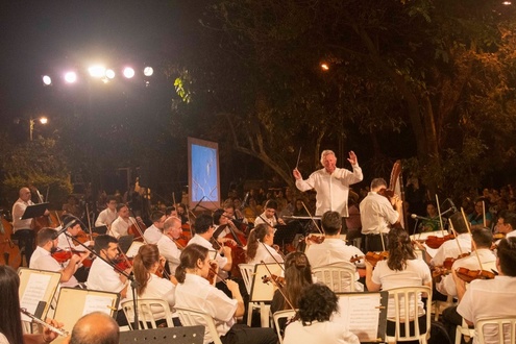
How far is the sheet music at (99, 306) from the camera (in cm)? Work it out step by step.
Endpoints: (84, 305), (112, 305)
Physical span ~ 21.5 cm
Span in the image = 112 - 84 = 28 px
Focal length ~ 710 px
Distance = focal length * physical span / span in the image = 710 * 21.5 / 28 = 545.2 cm
